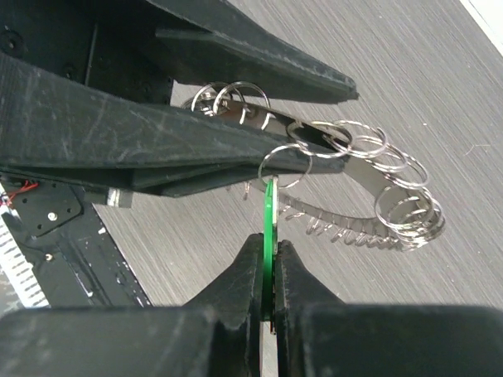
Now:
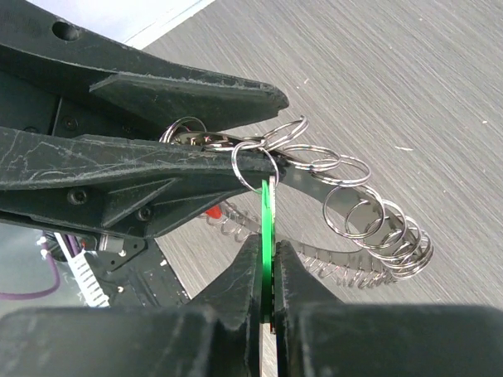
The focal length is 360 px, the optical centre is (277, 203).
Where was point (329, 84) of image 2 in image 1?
hidden
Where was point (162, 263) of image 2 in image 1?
[101, 231]
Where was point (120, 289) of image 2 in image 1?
[48, 257]
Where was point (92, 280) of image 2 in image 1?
[11, 245]
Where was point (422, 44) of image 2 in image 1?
[379, 41]
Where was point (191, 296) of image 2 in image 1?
[132, 267]
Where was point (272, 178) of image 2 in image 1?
moved
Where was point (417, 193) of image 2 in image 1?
hidden
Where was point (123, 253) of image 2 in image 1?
[53, 217]
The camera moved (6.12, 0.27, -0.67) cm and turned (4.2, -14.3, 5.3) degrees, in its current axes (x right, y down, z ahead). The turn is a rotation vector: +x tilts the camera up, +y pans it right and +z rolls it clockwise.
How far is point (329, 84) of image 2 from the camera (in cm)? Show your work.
Same point in image 1: hidden, so can't triangulate
Depth by eye ≈ 56.7 cm
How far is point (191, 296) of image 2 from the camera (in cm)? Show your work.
Same point in image 1: (132, 267)
Lens distortion: small
With the camera's turn undone = (132, 267) rotated by (-4.2, 14.3, -5.3) degrees = (234, 298)
Parallax in x = 234 - 191 = 43 px
Pixels from centre = 234 - 277 = -43 px
Depth = (focal length · move right - pixels from centre · move ahead) / parallax = (360 · 6.12 - (-43) · (-0.67)) / 43 = (2203.2 - 28.81) / 43 = 2174.39 / 43 = 50.6 cm
